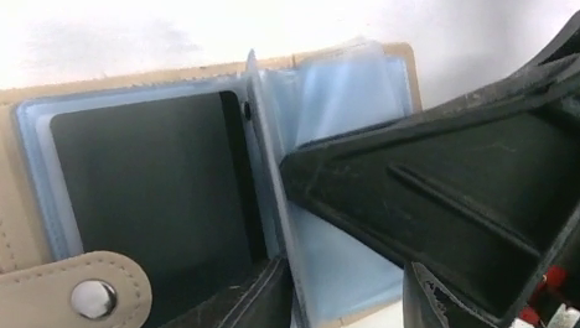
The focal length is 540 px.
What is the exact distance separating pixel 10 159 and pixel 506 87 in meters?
0.139

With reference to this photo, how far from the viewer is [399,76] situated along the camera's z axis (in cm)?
21.4

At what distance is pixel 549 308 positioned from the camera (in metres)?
0.139

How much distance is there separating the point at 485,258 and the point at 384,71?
0.282 ft

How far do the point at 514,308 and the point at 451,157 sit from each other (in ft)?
0.152

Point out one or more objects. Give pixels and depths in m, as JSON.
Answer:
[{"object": "black credit card", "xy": [154, 187], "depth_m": 0.165}]

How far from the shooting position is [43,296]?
14.0 centimetres

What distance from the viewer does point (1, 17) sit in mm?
149

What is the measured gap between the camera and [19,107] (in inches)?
5.93

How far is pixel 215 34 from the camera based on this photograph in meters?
0.180

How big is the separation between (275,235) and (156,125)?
5.2cm

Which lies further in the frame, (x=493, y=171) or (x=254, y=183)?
(x=254, y=183)

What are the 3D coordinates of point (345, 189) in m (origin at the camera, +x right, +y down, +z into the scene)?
(0.017, 0.008, 0.161)

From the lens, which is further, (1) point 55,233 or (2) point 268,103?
(2) point 268,103

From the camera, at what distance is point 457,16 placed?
244 millimetres

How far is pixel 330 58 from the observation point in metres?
0.197

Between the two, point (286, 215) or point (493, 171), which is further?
point (286, 215)

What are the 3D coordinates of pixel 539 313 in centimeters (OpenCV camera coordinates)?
(7.1, 4.3, 14.3)
